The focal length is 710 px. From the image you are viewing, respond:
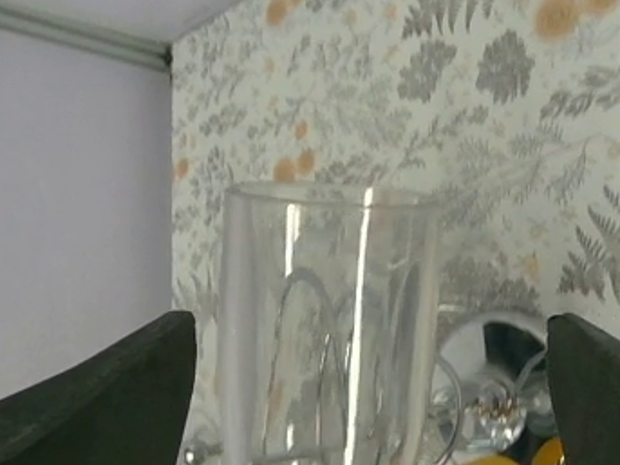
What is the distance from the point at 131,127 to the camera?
1.060 metres

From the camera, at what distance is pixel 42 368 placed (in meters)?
0.929

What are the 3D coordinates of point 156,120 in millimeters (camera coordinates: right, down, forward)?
(-225, -166, 1073)

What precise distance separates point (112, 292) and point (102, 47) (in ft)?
1.137

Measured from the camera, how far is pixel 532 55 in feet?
1.897

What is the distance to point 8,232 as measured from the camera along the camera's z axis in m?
0.926

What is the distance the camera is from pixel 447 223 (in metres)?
0.632

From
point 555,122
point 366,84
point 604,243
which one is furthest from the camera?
point 366,84

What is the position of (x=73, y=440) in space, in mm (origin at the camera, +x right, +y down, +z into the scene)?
(-30, 26, 92)

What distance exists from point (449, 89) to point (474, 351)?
0.788ft

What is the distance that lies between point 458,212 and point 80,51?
0.648m

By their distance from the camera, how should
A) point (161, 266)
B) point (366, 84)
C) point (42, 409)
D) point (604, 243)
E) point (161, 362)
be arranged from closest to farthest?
point (42, 409) → point (161, 362) → point (604, 243) → point (366, 84) → point (161, 266)

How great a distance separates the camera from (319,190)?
76.9cm

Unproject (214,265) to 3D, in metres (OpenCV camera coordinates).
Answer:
(-0.119, 0.041, 0.912)

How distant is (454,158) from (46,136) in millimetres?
593

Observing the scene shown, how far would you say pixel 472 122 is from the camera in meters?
0.620

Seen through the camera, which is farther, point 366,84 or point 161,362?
point 366,84

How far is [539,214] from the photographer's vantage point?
0.561 m

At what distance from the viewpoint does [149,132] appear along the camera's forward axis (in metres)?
1.076

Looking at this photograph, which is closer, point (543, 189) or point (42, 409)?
point (42, 409)

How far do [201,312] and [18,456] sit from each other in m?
0.856

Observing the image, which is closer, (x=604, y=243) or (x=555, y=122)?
(x=604, y=243)
